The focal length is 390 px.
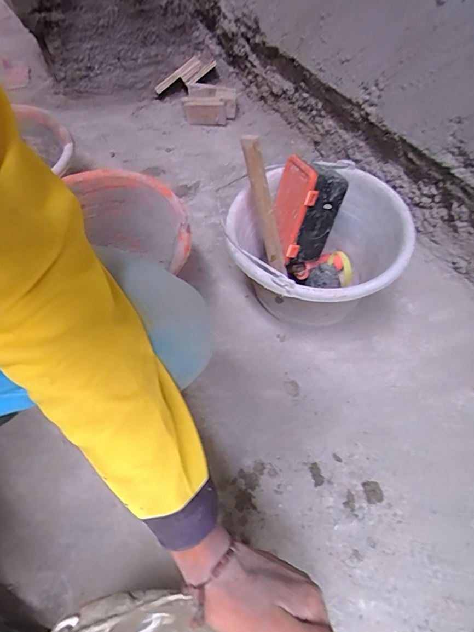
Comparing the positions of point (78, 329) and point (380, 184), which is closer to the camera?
point (78, 329)

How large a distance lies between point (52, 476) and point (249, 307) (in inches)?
14.54

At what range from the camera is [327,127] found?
30.27 inches

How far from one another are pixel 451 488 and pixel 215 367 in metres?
0.353

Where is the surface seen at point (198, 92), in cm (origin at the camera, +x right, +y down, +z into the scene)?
(-8.5, -49.8, 87.2)

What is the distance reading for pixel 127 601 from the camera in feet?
0.961

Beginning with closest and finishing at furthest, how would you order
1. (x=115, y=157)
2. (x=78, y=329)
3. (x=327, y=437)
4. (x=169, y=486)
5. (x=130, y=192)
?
(x=78, y=329) → (x=169, y=486) → (x=327, y=437) → (x=130, y=192) → (x=115, y=157)

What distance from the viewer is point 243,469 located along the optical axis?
51.4 cm

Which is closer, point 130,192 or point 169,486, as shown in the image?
point 169,486

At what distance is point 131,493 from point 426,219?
25.54 inches

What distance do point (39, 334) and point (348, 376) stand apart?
0.455 meters

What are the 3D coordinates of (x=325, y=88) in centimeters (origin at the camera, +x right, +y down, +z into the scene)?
(15.9, -40.6, 69.9)

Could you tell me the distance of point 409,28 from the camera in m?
0.454

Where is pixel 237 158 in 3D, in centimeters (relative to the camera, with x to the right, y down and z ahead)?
(0.2, -32.9, 81.6)

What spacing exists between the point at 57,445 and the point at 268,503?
29.3 cm

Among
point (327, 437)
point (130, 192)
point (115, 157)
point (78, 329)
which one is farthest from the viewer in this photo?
point (115, 157)

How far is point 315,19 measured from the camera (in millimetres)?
638

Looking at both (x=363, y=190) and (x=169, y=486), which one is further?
(x=363, y=190)

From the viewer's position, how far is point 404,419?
1.802 ft

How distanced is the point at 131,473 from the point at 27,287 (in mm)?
136

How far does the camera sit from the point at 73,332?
0.240m

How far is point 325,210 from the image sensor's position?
0.551 meters

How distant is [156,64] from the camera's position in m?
0.929
